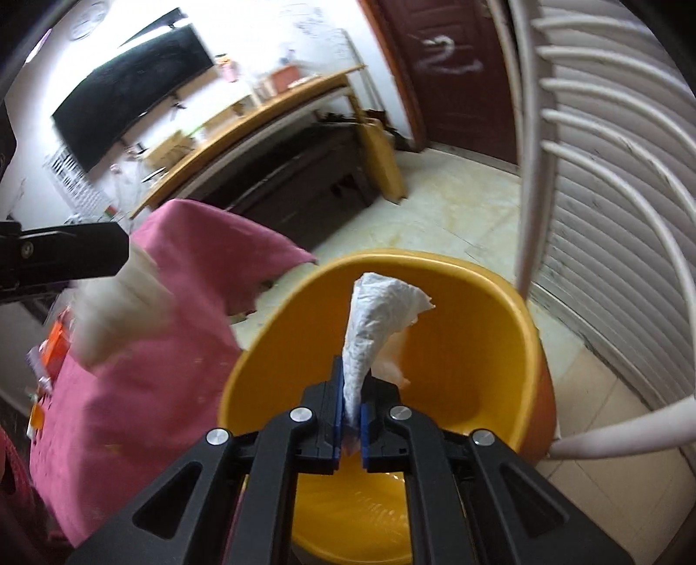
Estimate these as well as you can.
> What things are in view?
In view are a black gripper, a crumpled white tissue, a yellow bin, a pink cloth, a white chair, a wooden desk, a wall-mounted screen and a dark red door.
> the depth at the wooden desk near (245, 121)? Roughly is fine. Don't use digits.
seven hundred seventy-seven millimetres
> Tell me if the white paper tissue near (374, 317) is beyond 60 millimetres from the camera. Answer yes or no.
yes
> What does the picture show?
A black gripper holds a crumpled white tissue over a yellow bin in a room.
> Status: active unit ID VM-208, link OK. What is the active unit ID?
VM-208
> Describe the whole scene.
A gripper holds a white tissue above a yellow bin on a tiled floor, with a pink cloth on the left and a white slatted chair on the right. Behind them, a cluttered wooden desk stands along a white wall with a dark screen on it. A dark red door is at the back.
